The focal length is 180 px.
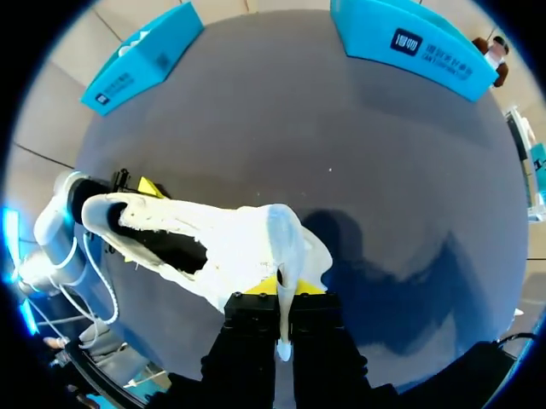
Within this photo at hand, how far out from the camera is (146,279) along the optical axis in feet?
0.695

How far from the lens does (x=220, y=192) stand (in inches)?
8.44

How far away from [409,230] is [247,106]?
279mm

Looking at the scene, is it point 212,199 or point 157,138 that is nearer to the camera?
point 212,199

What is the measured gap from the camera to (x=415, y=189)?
18.8cm

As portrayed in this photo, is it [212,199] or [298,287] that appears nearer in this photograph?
[298,287]

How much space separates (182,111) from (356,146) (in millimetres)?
288

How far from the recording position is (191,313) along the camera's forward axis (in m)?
0.197

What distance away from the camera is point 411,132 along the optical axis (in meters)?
0.198

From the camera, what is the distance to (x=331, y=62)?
0.227m

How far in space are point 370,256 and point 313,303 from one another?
0.445 feet

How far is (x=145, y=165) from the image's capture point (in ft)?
0.783

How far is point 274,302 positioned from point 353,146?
19.9 cm

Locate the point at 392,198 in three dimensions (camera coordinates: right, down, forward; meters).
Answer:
(0.131, -0.014, 0.191)

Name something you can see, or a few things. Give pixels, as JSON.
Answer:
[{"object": "tongue", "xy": [281, 255]}]

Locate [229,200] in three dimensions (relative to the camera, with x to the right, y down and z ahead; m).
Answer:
(-0.067, -0.011, 0.211)

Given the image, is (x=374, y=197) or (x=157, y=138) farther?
(x=157, y=138)

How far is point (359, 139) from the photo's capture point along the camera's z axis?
20.5 cm
